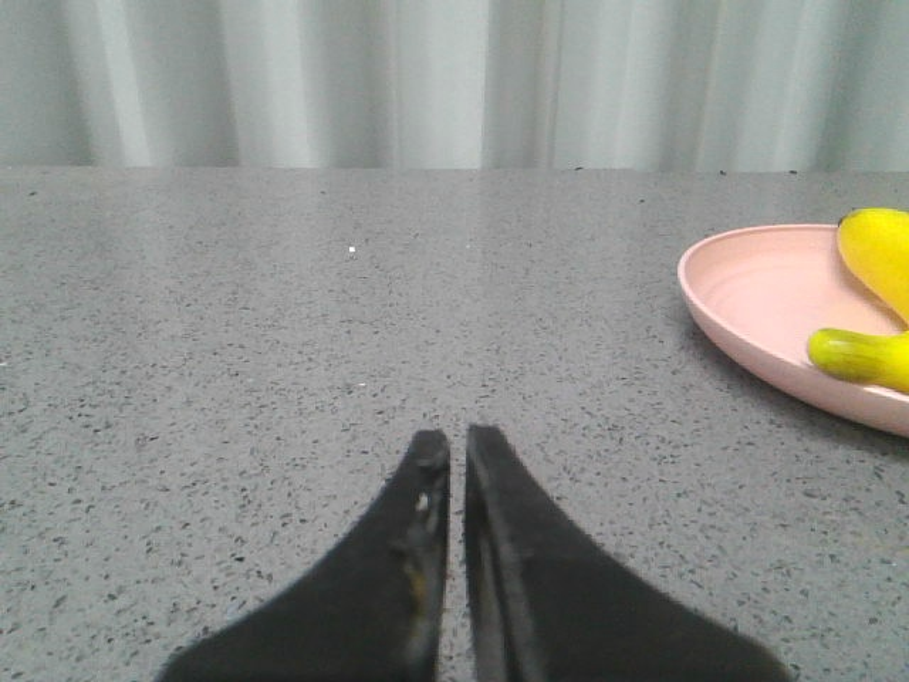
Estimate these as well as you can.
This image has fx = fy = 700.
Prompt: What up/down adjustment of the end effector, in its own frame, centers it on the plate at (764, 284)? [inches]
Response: down 1.8 in

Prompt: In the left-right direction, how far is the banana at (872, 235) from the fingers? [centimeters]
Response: right 21.5 cm

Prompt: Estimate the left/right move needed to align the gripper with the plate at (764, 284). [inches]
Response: right 6.7 in

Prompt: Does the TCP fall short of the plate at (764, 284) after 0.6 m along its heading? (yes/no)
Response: no

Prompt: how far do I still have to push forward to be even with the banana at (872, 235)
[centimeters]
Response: 24.8 cm

